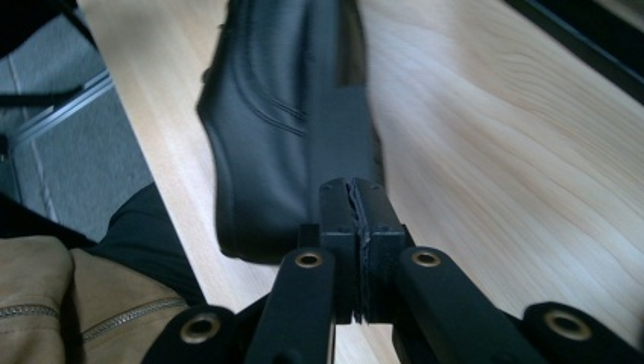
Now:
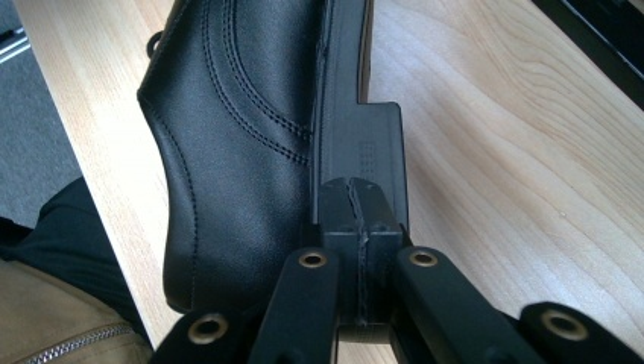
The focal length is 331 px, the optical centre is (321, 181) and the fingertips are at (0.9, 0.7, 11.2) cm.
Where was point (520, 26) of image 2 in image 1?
[497, 26]
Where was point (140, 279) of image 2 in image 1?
[197, 251]
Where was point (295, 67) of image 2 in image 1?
[296, 71]
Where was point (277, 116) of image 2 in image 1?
[285, 107]
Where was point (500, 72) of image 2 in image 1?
[483, 64]
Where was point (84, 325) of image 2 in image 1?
[151, 296]
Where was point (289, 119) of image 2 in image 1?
[292, 107]
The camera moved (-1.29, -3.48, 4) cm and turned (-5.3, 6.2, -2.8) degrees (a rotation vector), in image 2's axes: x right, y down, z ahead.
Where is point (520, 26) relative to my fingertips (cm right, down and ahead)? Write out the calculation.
In image 1: (497, 26)
Lens distortion: small
Corrected for the turn = (497, 26) rotated by (5.3, -6.2, 2.8) degrees = (468, 4)
Disparity in x = 468 − 520 = -52 px
Pixels from centre = 468 − 321 = 147 px
Depth = (focal length × move right − pixels from centre × move ahead) ÷ disparity = (331 × (-1.29) − 147 × 4) ÷ (-52) = (-426.99 − 588) ÷ (-52) = -1014.99 ÷ (-52) = 19.5 cm
Right of the camera ≈ 11.8 cm
Down from the camera ≈ -9.3 cm
From the fingertips = (right, down, depth) − fingertips = (11.8, -9.3, 19.5) − (0.9, 0.7, 11.2) = (10.9, -10.0, 8.3) cm
Would closing now pinch that exact spot? no
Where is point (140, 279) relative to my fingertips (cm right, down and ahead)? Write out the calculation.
In image 1: (197, 251)
Lens distortion: small
Corrected for the turn = (197, 251) rotated by (5.3, -6.2, 2.8) degrees = (154, 215)
Disparity in y = 215 − 279 = -64 px
Pixels from centre = 215 − 181 = 34 px
Depth = (focal length × move down − pixels from centre × move ahead) ÷ disparity = (331 × (-3.48) − 34 × 4) ÷ (-64) = (-1151.88 − 136) ÷ (-64) = -1287.88 ÷ (-64) = 20.1 cm
Right of the camera = (x − centre x) × depth ÷ focal length = (140 − 321) × 20.1 ÷ 331 = -11.0 cm
Down from the camera = (y − centre y) × depth ÷ focal length = (279 − 181) × 20.1 ÷ 331 = 6.0 cm
From the fingertips = (right, down, depth) − fingertips = (-11.0, 6.0, 20.1) − (0.9, 0.7, 11.2) = (-11.9, 5.3, 8.9) cm
Would closing now pinch that exact spot? no
